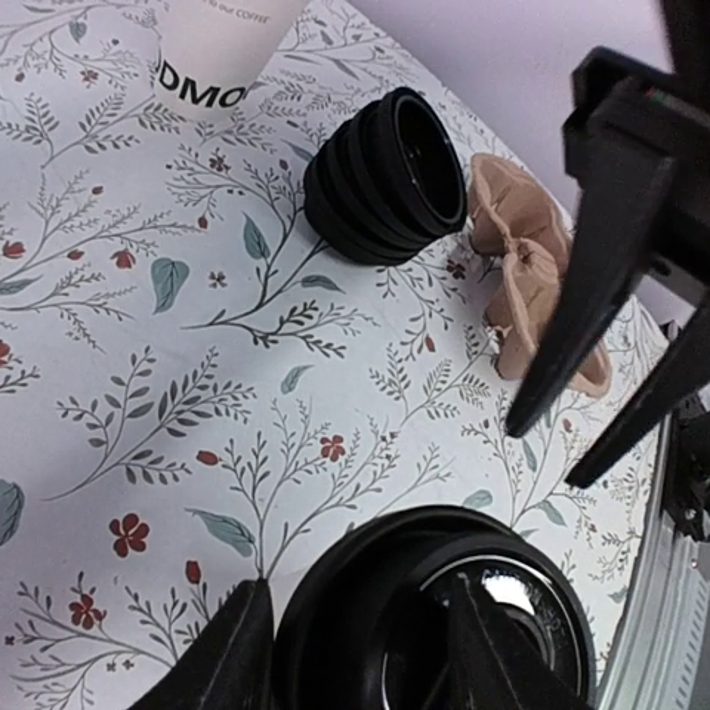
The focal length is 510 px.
- how far is the cup seen at [218, 43] in front of gripper along the direction its pointing
A rough figure will do.
- Looking down the gripper's axis, the fingertips are behind the cup seen at [218, 43] by 23 centimeters.
- Side offset from my fingertips to the cup seen at [218, 43]? A rough figure will do.
- The horizontal offset in the image from the tool tip to the cup seen at [218, 43] is 8 centimeters left.
